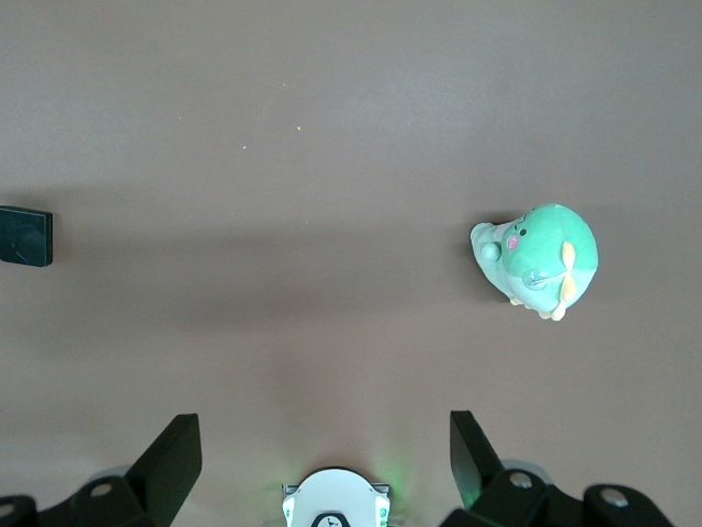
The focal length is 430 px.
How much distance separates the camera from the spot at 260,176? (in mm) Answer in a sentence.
The spot at 260,176 is at a depth of 616mm.
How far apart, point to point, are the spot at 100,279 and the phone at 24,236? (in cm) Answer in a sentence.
Between the spot at 100,279 and the phone at 24,236, the distance is 11.9cm.
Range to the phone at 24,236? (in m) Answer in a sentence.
In camera coordinates, the phone at 24,236 has a depth of 0.628m.
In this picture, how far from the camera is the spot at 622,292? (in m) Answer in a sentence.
The distance from the camera to the spot at 622,292 is 0.646m.
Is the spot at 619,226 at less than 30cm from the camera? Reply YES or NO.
NO
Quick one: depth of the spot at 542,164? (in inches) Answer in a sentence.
The spot at 542,164 appears at a camera distance of 23.7in.
